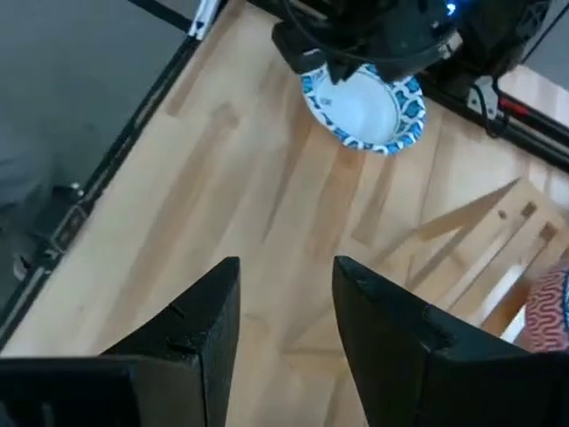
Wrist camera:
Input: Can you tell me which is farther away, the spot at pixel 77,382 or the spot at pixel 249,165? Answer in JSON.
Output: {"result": "spot at pixel 249,165"}
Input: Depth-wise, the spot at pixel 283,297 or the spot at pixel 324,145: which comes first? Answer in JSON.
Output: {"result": "spot at pixel 283,297"}
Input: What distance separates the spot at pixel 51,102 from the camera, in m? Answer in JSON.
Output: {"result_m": 1.250}
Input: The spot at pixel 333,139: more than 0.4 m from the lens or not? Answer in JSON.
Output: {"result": true}
